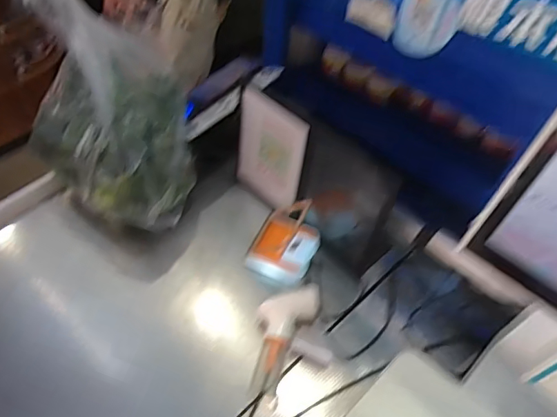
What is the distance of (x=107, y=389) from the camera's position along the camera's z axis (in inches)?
25.35

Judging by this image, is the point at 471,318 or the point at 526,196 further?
the point at 471,318

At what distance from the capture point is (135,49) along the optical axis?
0.681m

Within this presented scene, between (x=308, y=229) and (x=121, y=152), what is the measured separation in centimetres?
31.2

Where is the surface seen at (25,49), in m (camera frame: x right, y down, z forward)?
(-0.996, -0.621, 1.778)

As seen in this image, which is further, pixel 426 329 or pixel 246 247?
pixel 246 247

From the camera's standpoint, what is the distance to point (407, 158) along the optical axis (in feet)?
3.272

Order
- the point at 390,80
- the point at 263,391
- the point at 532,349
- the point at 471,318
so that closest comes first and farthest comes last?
the point at 532,349 → the point at 263,391 → the point at 471,318 → the point at 390,80

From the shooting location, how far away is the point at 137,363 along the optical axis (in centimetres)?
67.5

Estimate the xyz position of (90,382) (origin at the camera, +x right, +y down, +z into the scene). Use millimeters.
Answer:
(-282, 261, 655)

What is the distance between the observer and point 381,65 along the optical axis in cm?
86.5

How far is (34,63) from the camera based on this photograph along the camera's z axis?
1842mm

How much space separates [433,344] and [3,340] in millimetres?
674

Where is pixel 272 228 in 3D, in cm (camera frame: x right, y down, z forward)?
(-1.3, 3.5, 75.3)

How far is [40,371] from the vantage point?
674 mm

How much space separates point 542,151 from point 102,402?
61.2 cm

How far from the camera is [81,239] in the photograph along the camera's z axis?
0.778m

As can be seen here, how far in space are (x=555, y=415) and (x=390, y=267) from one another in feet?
0.950

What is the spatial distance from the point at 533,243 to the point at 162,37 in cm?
94.6

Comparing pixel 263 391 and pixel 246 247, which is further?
pixel 246 247

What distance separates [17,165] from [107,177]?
116.4cm

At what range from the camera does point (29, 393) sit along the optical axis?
0.655 metres

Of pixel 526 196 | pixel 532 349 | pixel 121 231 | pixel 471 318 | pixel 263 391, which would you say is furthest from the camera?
pixel 121 231
